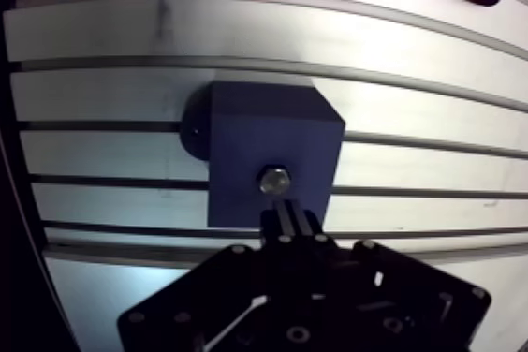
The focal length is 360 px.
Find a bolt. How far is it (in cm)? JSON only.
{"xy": [274, 180], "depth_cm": 20.3}
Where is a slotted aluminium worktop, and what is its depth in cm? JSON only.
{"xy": [446, 102], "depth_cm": 25.3}
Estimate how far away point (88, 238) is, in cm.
32.1
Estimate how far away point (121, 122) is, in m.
0.27
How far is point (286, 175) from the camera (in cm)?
20.1
